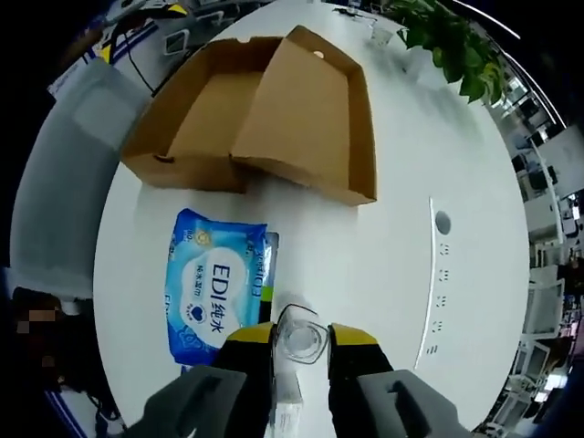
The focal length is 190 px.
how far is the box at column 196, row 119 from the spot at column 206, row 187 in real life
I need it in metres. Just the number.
0.151
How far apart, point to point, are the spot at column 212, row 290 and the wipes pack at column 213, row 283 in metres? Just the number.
0.008
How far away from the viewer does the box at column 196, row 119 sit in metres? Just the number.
0.249
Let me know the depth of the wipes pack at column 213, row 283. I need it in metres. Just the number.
0.178
